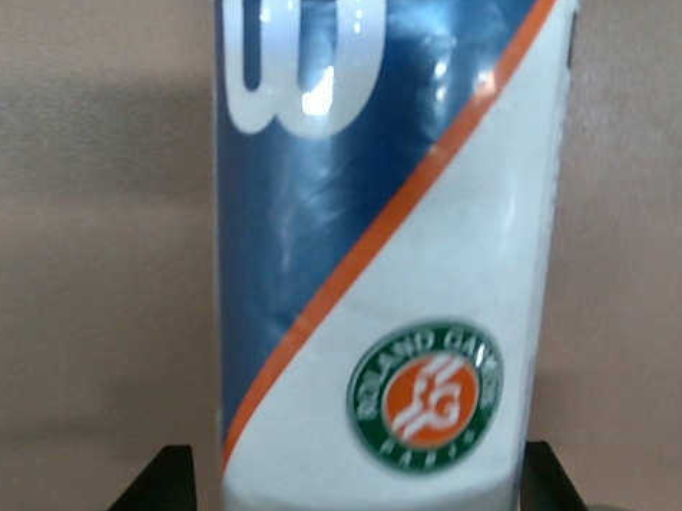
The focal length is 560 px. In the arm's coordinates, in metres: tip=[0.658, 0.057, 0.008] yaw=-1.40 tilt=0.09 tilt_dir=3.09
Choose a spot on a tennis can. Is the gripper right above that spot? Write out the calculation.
Tennis can: pixel (391, 264)
Going straight down, the gripper lands at: (360, 435)
Error right in the image: about 0.012 m
Error up in the image: about 0.071 m
Image right, in the arm's axes = (cos(yaw), sin(yaw)) = (cos(-1.40), sin(-1.40)) = (0.170, -0.985)
Image up, in the arm's axes = (-sin(yaw), cos(yaw)) = (0.985, 0.170)
Move = error right * image right + error up * image up = 0.012 * (0.170, -0.985) + 0.071 * (0.985, 0.170) = (0.072, 0.000) m
New position = tip + move = (0.658, 0.057) + (0.072, 0.000) = (0.730, 0.057) m
Distance to move = sqrt(0.072^2 + 0.000^2) = 0.072 m
Lined up (within 0.02 m)? 0.072 >= 0.02, so no
